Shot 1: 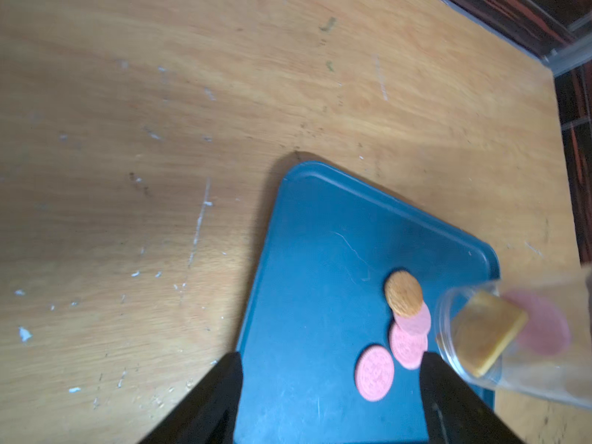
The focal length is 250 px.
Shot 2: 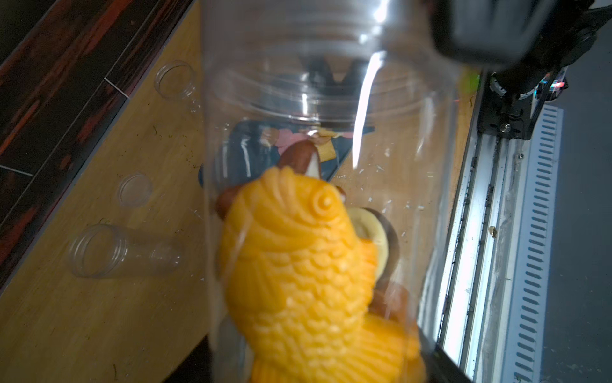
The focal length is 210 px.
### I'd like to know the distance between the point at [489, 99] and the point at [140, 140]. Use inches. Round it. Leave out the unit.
27

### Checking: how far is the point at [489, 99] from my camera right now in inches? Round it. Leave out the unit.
15

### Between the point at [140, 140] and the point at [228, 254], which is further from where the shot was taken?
point at [140, 140]

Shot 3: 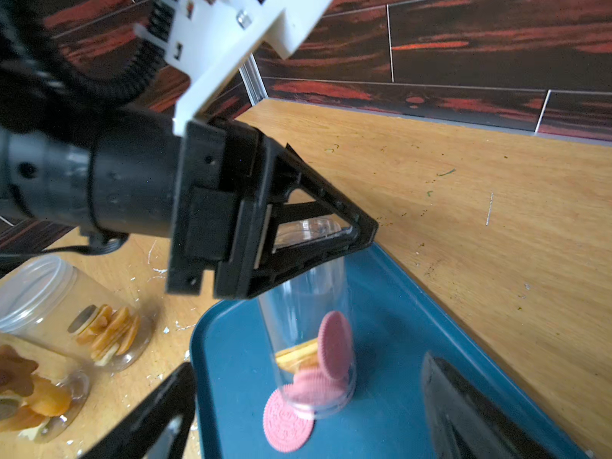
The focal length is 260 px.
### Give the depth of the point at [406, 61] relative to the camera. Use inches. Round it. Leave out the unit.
17

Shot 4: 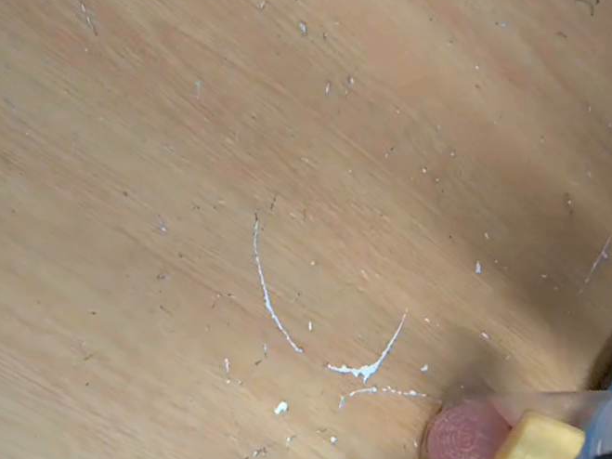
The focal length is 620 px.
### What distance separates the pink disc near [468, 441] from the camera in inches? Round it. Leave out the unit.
12

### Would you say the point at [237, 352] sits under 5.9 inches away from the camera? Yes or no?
No

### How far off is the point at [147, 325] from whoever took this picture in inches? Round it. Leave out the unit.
11

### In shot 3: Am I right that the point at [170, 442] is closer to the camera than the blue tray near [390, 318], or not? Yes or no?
Yes

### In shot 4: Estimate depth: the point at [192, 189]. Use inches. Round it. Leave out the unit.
12

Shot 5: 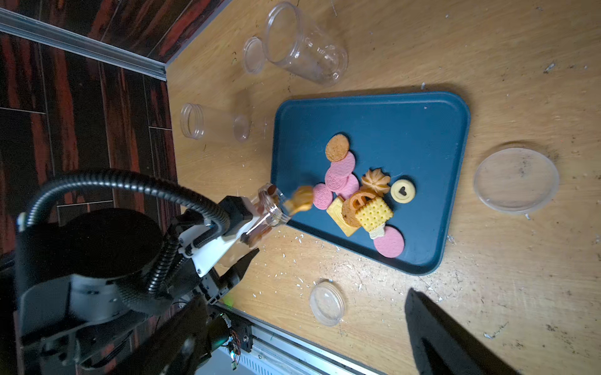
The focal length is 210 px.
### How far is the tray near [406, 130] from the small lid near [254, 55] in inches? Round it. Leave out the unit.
14

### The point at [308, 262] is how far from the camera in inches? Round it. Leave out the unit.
16

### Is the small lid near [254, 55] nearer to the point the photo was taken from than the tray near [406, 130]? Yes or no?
No

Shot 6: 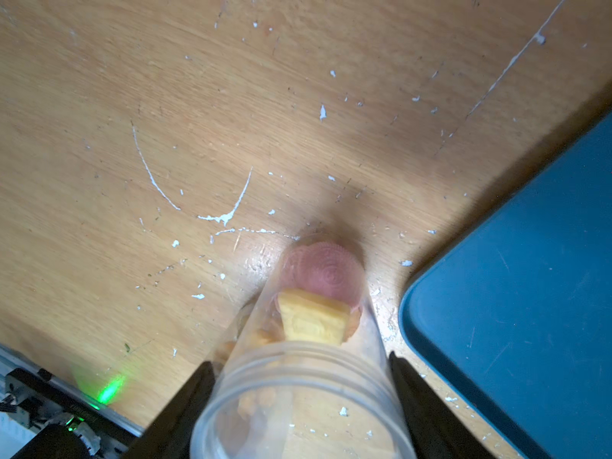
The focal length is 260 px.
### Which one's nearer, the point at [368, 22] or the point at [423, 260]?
point at [368, 22]

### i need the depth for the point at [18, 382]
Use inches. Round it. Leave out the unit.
11

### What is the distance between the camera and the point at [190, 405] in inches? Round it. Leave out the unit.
3

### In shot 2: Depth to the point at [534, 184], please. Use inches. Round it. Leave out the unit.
13

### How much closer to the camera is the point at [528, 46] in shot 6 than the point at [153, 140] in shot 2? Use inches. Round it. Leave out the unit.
12

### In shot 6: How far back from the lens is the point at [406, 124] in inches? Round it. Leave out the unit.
6

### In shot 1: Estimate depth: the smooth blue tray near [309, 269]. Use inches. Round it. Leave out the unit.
8

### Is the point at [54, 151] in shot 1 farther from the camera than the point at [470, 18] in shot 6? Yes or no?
Yes

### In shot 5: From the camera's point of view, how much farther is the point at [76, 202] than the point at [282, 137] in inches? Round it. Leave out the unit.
7

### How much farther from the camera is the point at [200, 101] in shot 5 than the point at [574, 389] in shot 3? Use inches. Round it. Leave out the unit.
16

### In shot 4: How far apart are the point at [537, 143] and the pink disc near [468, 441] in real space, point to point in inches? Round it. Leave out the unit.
8

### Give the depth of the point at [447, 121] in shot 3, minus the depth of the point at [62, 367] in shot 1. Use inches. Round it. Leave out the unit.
10

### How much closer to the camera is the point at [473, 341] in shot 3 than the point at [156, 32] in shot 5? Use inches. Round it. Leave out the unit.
16

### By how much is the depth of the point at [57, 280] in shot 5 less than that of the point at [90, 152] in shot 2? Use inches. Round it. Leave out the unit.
13

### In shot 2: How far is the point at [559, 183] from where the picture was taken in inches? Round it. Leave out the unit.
13

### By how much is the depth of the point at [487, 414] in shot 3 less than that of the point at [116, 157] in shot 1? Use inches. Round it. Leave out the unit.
4

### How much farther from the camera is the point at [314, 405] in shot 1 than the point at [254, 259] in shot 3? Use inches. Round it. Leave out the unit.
4

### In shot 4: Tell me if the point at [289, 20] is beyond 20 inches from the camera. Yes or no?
No

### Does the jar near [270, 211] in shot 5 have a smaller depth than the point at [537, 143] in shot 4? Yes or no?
Yes

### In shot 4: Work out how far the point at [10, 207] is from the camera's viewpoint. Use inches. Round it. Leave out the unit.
11

